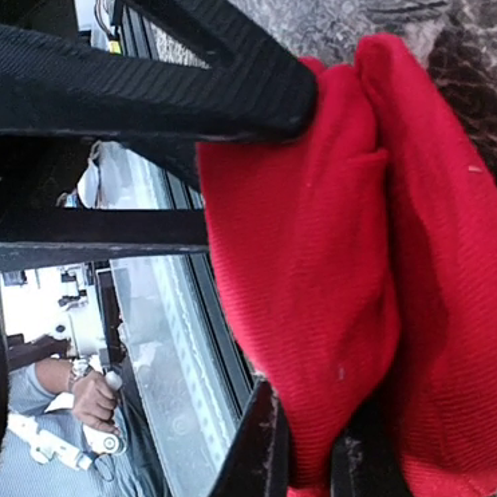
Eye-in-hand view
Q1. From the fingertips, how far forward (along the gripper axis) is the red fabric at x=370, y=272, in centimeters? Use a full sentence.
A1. The red fabric at x=370, y=272 lies ahead of the gripper tips, along the gripper axis, by 0.6 cm.

